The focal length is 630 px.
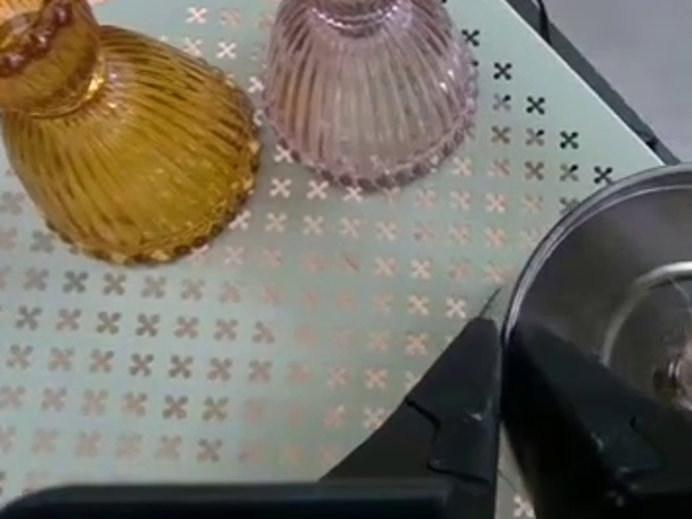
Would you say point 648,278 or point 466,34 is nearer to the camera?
point 648,278

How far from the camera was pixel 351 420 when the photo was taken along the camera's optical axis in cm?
17.9

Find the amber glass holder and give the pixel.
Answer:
[55,100]

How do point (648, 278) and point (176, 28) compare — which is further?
point (176, 28)

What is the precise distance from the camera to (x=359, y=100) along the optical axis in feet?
0.565

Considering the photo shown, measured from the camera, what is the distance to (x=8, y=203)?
19.8 centimetres

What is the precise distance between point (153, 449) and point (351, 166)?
0.094 m

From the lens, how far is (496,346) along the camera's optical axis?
0.302 ft

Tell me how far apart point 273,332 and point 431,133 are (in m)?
0.073

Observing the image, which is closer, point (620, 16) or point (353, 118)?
point (353, 118)

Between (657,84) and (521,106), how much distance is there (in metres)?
1.103

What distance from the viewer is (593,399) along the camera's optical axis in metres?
0.071

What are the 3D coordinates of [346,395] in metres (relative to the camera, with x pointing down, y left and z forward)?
(0.038, -0.001, 0.180)

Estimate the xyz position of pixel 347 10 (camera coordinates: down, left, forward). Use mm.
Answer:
(-57, -1, 145)

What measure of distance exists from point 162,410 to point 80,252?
0.167 ft

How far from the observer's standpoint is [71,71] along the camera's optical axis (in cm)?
14.2

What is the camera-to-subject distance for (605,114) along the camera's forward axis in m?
0.184

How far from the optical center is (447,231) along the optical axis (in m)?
0.185
